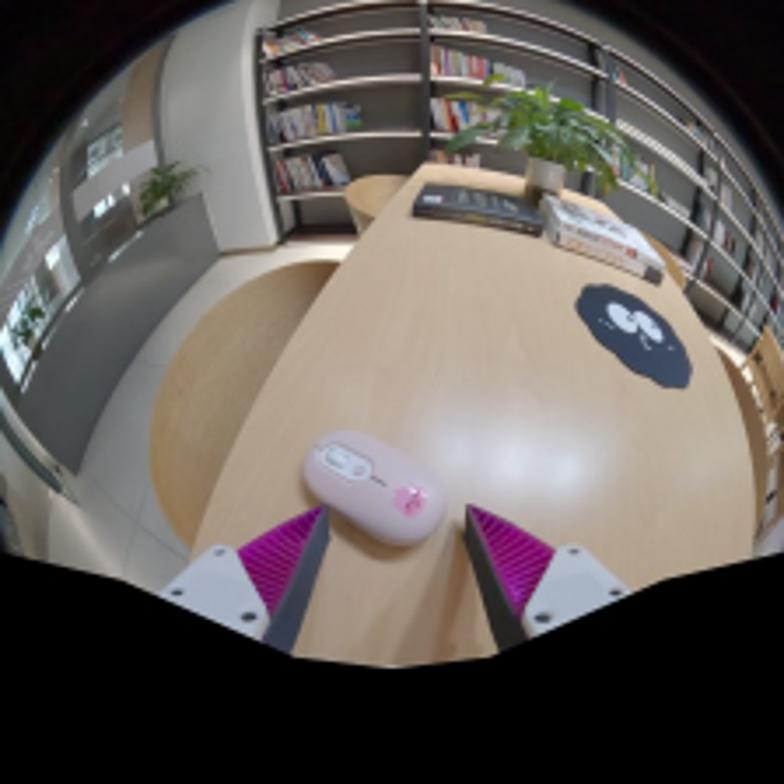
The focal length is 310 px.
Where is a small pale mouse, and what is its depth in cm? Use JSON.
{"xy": [397, 498], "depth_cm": 17.7}
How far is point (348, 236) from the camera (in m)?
2.071
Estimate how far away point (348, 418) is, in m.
0.251
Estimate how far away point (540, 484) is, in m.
0.209
